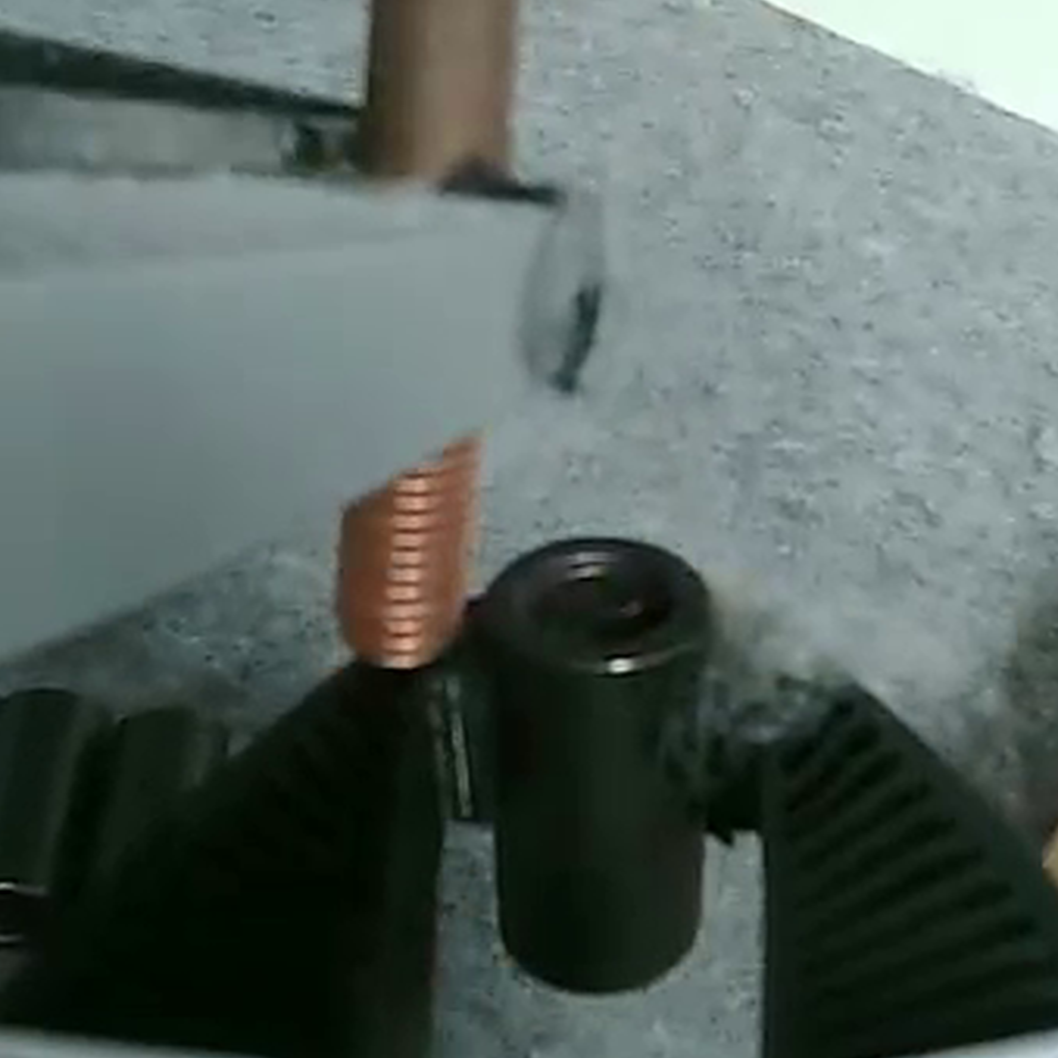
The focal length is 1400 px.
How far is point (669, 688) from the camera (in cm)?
10.6
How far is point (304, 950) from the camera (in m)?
0.084
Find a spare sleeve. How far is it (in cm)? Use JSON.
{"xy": [23, 813], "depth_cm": 20.4}
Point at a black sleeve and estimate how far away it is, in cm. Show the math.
Location: (588, 759)
Opposite edges: (592, 538), (592, 994)
Apparent size = 994 - 538 = 456 px
Actual size ~ 3.8 cm
Distance from the camera = focal length * actual size / apparent size = 1400 * 3.8 / 456 = 11.7 cm
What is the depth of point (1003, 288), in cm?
39.5
